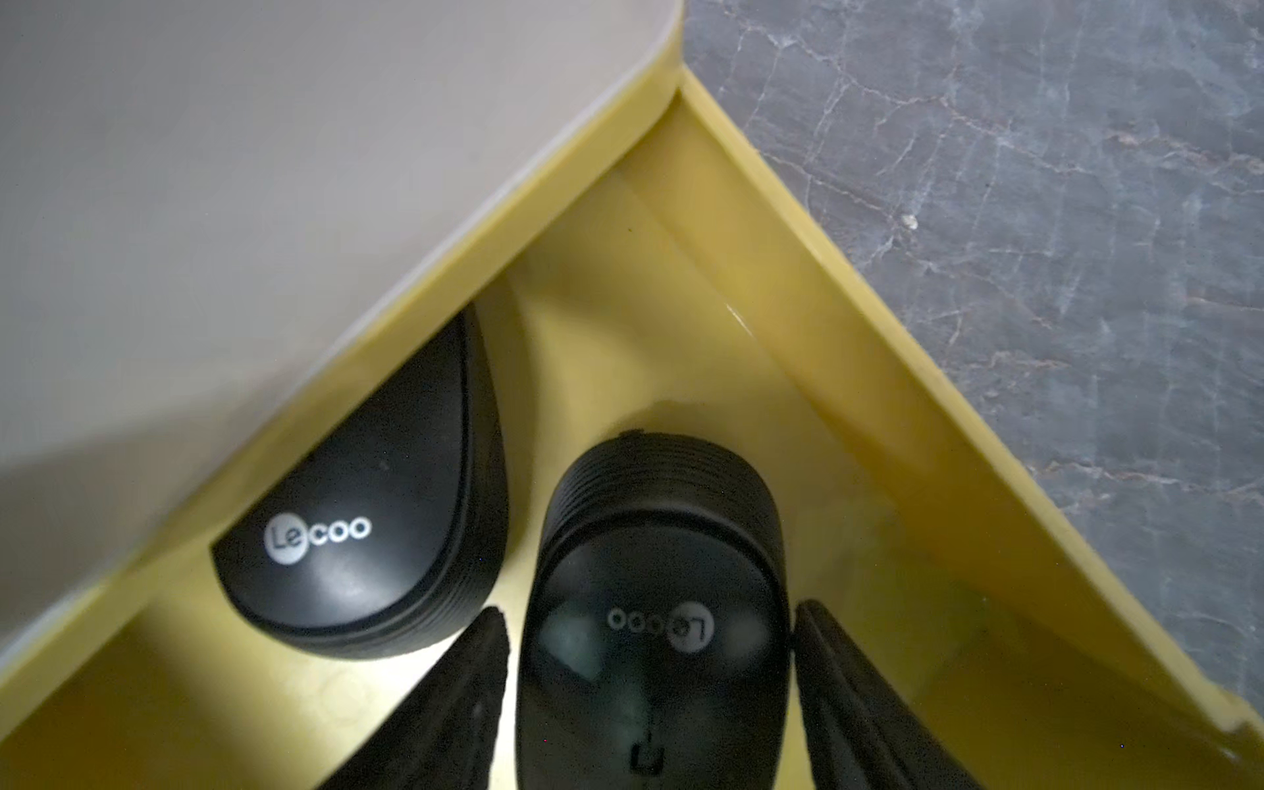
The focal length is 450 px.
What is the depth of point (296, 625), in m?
0.085
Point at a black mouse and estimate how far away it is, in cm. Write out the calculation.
Pixel: (656, 632)
Opposite edges: (528, 607), (789, 619)
Span in pixels = sqrt((789 - 528)**2 + (619 - 607)**2) = 261 px
Physical span ~ 5.0 cm
Distance from the camera = focal length * physical span / span in pixels = 450 * 5.0 / 261 = 8.6 cm
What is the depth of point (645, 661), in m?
0.081
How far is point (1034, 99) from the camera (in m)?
0.125
